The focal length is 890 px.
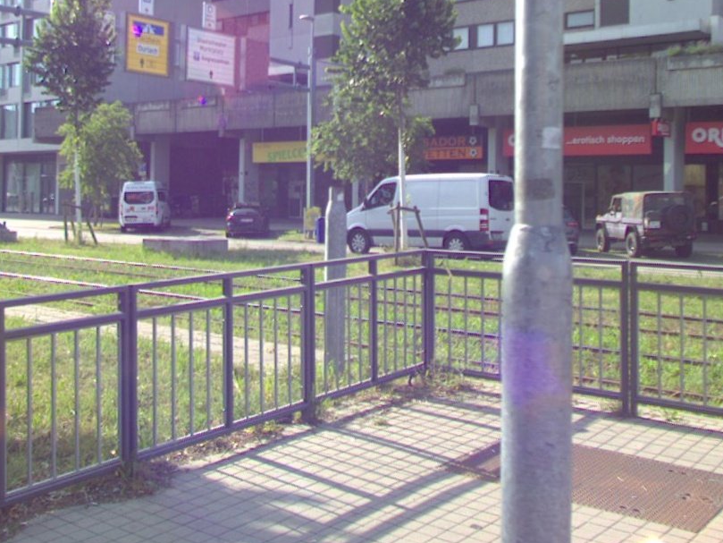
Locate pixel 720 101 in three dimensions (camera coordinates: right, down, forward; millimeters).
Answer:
(12159, -5696, 31503)

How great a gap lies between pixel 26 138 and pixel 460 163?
3354 centimetres

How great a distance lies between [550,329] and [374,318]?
210 cm

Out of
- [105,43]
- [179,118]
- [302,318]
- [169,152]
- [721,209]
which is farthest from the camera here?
[169,152]

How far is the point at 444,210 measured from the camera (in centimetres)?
2491

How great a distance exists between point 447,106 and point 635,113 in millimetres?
7774

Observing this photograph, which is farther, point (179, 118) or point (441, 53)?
point (179, 118)

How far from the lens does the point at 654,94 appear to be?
32763 mm

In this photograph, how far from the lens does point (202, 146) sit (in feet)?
176

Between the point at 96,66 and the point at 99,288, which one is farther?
the point at 96,66

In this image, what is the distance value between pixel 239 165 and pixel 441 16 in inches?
1175

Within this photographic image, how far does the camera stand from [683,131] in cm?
3452

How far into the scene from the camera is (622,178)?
41.0 meters

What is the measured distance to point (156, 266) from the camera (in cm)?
1807

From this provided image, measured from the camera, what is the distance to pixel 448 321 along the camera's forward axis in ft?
35.6

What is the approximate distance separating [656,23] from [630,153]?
37.1 feet

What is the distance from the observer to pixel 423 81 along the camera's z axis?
17884 millimetres

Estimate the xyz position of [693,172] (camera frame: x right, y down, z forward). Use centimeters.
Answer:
(1389, -416, 3908)

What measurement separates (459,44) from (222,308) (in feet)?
30.7

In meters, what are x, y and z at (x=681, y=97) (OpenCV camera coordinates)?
(11.13, -6.01, 32.19)

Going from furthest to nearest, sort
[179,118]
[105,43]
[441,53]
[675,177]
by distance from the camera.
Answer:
[179,118]
[675,177]
[105,43]
[441,53]

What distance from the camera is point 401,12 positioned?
57.6ft

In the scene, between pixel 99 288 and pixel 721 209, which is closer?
pixel 99 288
